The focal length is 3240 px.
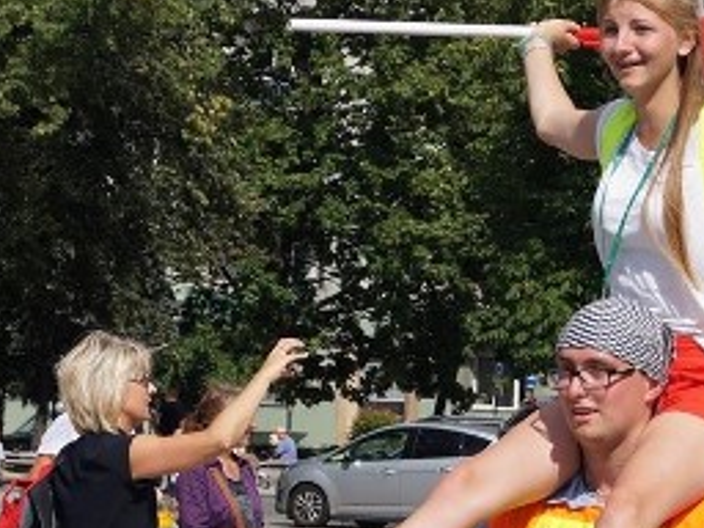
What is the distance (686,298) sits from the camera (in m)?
6.96

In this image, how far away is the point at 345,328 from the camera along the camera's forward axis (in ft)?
210

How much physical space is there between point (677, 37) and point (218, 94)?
44347 millimetres

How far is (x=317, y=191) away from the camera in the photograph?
206 feet

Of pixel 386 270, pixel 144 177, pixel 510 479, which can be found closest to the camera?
pixel 510 479

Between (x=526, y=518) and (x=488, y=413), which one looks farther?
(x=488, y=413)

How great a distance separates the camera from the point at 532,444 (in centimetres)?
638

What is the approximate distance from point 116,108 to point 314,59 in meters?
14.1

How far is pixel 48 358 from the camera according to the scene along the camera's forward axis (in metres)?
55.3

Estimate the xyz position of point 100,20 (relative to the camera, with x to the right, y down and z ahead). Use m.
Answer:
(-3.49, -3.38, 45.47)

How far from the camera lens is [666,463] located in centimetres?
621

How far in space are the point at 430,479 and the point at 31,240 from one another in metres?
7.15

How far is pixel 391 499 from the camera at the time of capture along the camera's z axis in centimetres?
4763

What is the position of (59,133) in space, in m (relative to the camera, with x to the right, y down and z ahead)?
(-4.29, -1.92, 48.06)

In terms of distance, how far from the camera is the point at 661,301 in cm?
701

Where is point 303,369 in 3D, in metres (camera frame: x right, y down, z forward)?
(-0.91, 2.01, 61.71)

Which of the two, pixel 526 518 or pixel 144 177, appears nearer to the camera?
pixel 526 518

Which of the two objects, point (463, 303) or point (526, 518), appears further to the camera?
point (463, 303)

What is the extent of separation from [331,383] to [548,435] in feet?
191

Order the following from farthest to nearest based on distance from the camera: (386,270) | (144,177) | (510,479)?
(386,270)
(144,177)
(510,479)

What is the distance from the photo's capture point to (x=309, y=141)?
62914 millimetres

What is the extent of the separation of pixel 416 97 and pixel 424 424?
13818 millimetres

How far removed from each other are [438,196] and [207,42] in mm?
11665
